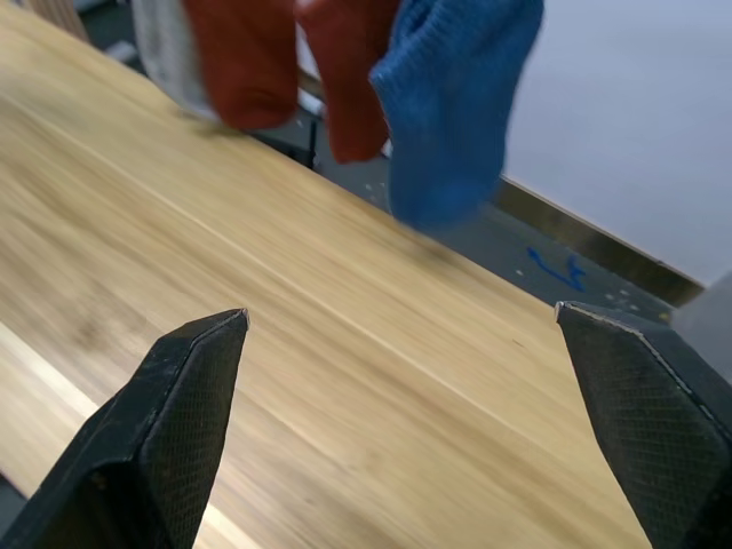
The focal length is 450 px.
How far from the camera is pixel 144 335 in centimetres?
30.3

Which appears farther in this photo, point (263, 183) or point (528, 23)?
point (263, 183)

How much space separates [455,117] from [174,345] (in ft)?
0.785

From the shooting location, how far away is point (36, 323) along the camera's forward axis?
0.303m

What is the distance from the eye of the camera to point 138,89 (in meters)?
0.424

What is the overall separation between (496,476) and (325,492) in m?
0.106

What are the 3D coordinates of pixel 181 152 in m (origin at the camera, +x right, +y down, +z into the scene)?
(-0.164, -0.106, 0.389)

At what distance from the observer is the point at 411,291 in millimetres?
336

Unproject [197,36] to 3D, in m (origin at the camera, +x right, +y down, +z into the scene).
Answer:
(-0.128, -0.179, 0.331)

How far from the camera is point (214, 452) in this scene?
0.269 feet

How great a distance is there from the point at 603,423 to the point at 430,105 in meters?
0.210

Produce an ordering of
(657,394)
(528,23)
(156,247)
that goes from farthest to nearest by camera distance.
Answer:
(156,247) → (528,23) → (657,394)

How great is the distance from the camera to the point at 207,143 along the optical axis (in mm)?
397

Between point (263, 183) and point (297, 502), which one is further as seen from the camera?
point (263, 183)

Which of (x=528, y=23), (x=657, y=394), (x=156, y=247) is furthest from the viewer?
(x=156, y=247)

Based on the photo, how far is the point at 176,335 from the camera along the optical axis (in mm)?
81

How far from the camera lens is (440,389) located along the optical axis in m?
0.299

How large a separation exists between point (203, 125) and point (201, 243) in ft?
0.432

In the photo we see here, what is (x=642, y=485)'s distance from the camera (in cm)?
7.3

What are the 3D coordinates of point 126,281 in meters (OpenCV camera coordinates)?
(-0.176, 0.007, 0.322)

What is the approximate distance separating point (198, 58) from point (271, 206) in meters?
0.129

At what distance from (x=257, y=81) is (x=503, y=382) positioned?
30.7cm

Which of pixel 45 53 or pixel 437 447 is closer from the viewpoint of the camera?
pixel 437 447
